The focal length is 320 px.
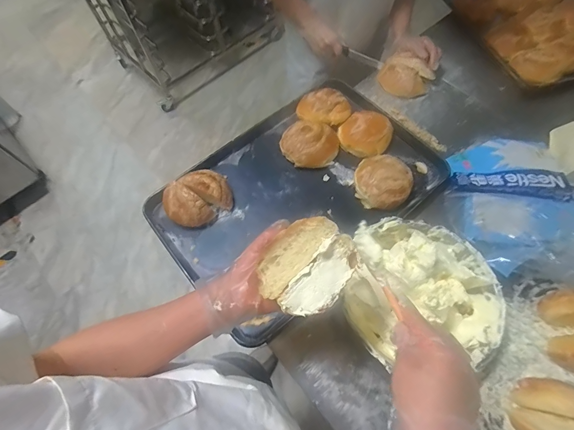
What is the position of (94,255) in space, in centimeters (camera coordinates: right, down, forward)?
(-90.4, 19.2, 148.5)

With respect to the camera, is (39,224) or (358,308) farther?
(39,224)

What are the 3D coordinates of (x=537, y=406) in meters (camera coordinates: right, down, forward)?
(0.394, 0.301, 0.496)

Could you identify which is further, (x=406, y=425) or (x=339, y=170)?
(x=339, y=170)

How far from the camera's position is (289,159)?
766 mm

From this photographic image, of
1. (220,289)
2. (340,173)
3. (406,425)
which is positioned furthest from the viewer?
(340,173)

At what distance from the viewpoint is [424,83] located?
0.837 metres

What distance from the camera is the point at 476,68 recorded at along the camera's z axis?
0.898m

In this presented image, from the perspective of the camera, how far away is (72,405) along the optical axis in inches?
8.08

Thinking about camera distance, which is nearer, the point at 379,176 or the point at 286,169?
the point at 379,176

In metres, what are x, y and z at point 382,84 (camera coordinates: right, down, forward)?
(0.260, -0.353, 0.854)

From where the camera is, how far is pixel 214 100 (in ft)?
6.465

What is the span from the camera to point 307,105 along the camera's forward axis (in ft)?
2.500

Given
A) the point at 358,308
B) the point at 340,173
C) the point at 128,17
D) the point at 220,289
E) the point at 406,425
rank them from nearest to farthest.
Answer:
the point at 406,425 → the point at 220,289 → the point at 358,308 → the point at 340,173 → the point at 128,17

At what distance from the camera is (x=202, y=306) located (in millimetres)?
391

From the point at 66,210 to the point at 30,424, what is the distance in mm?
1701

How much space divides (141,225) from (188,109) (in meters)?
0.761

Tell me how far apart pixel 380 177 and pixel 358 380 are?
0.400m

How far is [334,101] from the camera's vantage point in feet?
2.482

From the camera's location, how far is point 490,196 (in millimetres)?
692

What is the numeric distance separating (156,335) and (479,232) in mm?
646

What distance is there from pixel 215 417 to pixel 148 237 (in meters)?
1.410

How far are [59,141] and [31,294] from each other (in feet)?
2.648
